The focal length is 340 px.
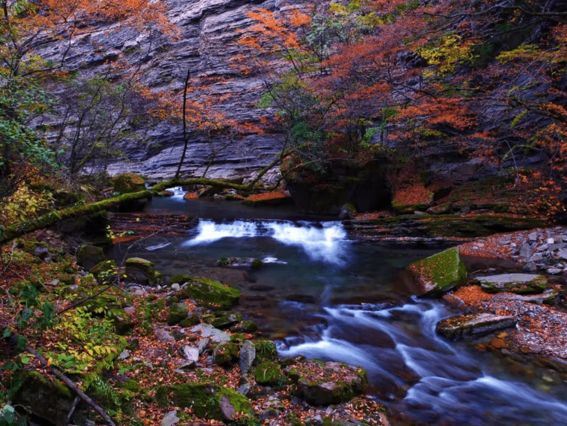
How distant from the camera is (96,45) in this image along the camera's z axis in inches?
717

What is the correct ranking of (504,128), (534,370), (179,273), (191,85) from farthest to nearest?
(191,85)
(504,128)
(179,273)
(534,370)

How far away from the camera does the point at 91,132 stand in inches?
554

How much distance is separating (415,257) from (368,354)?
18.9 feet

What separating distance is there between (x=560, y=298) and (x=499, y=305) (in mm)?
1275

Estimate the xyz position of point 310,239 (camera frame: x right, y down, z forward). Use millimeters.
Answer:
(1081, 1054, 13745)

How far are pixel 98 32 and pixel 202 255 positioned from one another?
25.3m

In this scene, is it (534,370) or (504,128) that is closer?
(534,370)

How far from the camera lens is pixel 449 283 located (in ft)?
25.0

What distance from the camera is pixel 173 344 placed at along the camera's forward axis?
491 cm

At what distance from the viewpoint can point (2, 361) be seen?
2.98m

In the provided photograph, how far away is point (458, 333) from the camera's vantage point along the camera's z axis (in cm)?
601

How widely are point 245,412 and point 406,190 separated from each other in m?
14.1

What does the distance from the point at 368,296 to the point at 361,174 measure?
9.29 metres

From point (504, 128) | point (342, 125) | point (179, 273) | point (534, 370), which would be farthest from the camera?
point (342, 125)

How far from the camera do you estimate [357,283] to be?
8.98 meters

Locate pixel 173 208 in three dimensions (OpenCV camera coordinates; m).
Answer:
(-6.28, -0.25, 19.67)

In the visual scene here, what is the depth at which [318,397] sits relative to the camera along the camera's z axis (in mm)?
3915

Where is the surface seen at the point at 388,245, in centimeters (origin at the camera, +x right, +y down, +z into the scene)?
(376, 117, 1224)

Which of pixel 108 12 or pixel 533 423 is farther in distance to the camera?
pixel 108 12

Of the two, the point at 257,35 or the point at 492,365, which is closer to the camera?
the point at 492,365

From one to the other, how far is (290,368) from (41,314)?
2.92m

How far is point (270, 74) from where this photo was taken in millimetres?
21434
